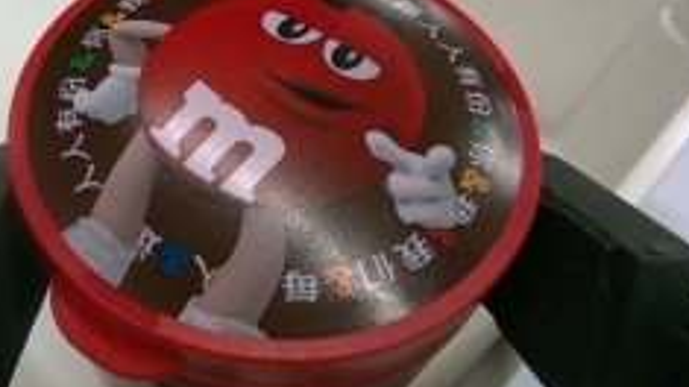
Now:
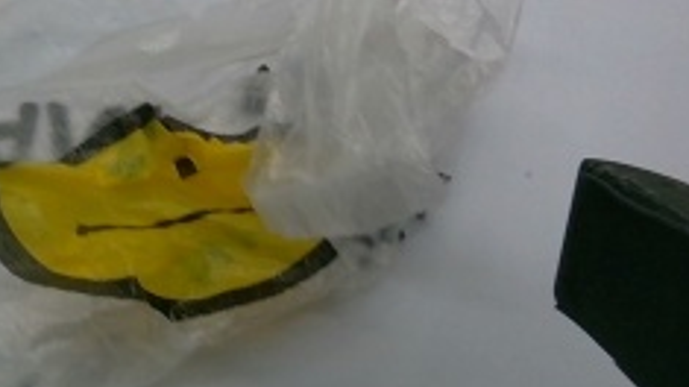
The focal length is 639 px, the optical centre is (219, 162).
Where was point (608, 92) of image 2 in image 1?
out of view
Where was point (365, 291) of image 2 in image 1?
out of view
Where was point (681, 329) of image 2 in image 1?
on the gripper
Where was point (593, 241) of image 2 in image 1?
on the gripper
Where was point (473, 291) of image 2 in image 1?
out of view
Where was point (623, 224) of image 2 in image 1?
on the gripper
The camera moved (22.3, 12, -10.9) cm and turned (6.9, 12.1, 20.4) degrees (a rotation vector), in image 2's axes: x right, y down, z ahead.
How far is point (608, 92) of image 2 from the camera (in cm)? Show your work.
Same point in image 1: out of view, so can't triangulate
Depth by eye ≈ 23.2 cm
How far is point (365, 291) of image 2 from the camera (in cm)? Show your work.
Same point in image 1: out of view, so can't triangulate
Depth by eye ≈ 18.2 cm
